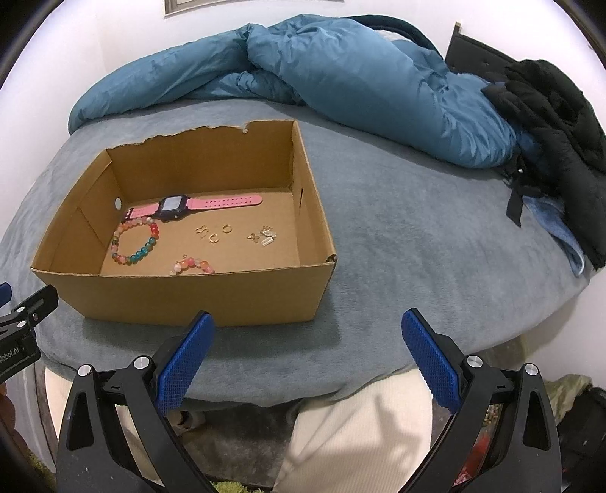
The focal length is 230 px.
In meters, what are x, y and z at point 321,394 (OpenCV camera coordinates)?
(0.013, 0.156, 0.216)

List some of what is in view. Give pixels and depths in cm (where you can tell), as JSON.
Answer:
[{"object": "crumpled blue duvet", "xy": [341, 76], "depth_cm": 35.8}, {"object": "small pink bead bracelet", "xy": [193, 264]}, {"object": "open cardboard box", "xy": [197, 300], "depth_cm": 15.3}, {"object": "pink watch", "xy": [174, 207], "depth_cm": 28.2}, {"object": "large multicoloured bead bracelet", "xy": [135, 243]}]

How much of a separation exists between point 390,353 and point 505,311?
221 millimetres

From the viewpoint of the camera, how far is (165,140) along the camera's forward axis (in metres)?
0.243

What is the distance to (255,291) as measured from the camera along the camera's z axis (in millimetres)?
153

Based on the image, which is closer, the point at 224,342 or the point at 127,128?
the point at 224,342

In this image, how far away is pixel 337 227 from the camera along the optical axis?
309 millimetres

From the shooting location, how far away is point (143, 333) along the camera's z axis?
19.1cm

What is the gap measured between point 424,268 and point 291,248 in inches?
6.87

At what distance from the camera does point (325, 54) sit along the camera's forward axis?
1.119 feet

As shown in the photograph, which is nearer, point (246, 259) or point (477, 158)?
point (246, 259)

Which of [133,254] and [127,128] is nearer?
[133,254]

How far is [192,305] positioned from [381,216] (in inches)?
10.90

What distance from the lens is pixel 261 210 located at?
1.020 feet

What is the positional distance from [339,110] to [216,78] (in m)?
0.424

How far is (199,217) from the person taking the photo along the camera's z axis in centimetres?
29.2

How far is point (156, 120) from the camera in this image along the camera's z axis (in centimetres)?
49.5

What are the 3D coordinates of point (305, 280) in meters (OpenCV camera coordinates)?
(-0.003, 0.020, 0.152)
